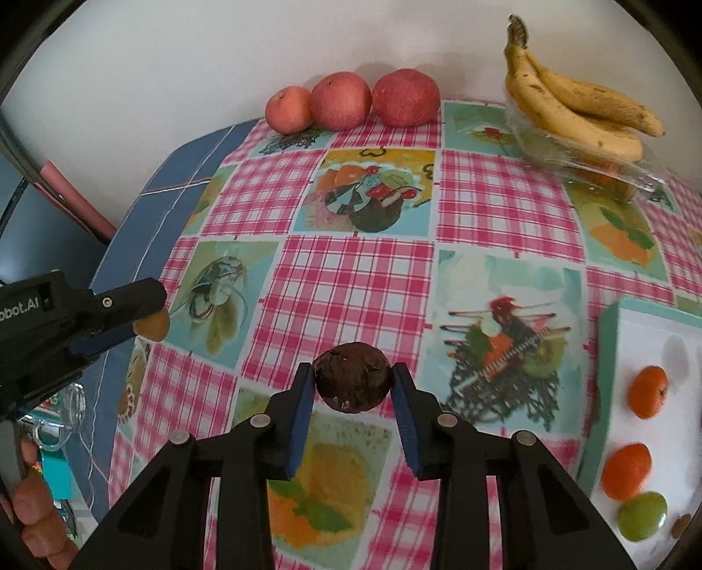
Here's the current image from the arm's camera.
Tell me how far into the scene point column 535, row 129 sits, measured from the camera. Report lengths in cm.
14.7 centimeters

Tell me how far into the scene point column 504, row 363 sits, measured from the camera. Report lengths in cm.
14.4 centimeters

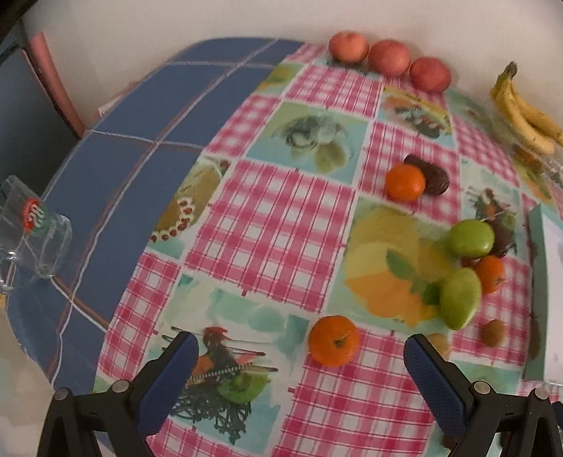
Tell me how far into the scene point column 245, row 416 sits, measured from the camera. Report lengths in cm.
13.8 centimeters

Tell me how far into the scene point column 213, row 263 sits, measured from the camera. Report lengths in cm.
20.0 centimeters

